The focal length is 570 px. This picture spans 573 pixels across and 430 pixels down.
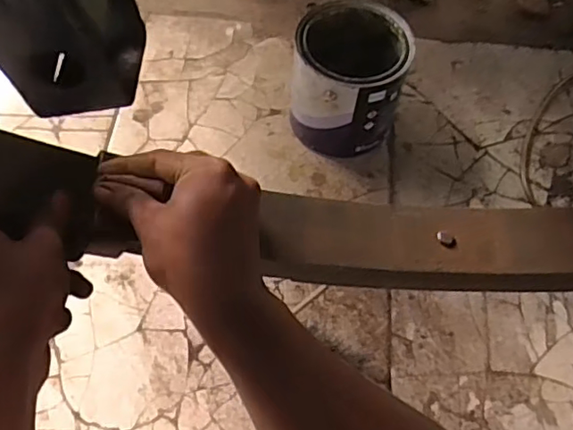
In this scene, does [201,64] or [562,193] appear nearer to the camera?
[562,193]

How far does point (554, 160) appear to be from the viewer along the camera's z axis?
2.669 ft

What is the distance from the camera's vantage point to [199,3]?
0.967 m

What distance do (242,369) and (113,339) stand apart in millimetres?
409

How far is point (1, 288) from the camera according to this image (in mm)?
303

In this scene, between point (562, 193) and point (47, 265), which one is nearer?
point (47, 265)

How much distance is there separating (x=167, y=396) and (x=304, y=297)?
19.7 centimetres

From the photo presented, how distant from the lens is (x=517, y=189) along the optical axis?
2.600 ft

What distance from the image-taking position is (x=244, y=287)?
344 millimetres

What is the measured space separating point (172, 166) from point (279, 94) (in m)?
0.502

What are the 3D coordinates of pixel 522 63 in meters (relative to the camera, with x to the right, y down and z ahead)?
(0.365, -0.234, 0.890)

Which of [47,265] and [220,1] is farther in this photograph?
[220,1]

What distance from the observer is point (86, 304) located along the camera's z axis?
70.1 centimetres

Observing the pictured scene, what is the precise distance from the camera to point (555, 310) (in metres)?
0.713

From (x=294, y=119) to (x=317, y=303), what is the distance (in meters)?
0.268

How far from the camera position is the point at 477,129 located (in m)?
0.833

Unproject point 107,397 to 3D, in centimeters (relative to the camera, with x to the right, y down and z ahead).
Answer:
(-20.2, 20.5, 64.7)

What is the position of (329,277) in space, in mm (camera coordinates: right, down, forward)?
(35, 50, 463)

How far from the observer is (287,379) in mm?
312

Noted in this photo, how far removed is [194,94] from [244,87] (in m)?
0.077

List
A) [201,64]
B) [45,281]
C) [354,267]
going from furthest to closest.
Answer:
[201,64], [354,267], [45,281]

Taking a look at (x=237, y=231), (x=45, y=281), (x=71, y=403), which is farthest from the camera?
(x=71, y=403)

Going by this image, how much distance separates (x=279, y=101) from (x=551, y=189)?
400 mm
